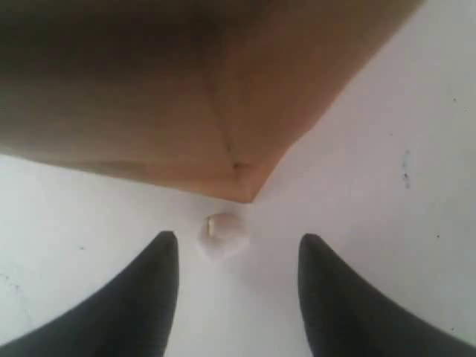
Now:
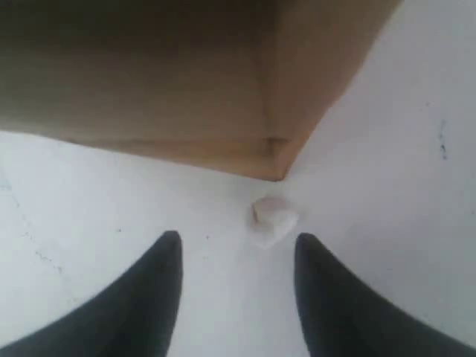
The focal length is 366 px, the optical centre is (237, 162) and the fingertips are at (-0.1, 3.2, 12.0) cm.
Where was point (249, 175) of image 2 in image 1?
[214, 196]
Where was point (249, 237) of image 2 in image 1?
[200, 253]
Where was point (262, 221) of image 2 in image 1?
[213, 236]
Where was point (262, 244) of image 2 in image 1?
[211, 260]
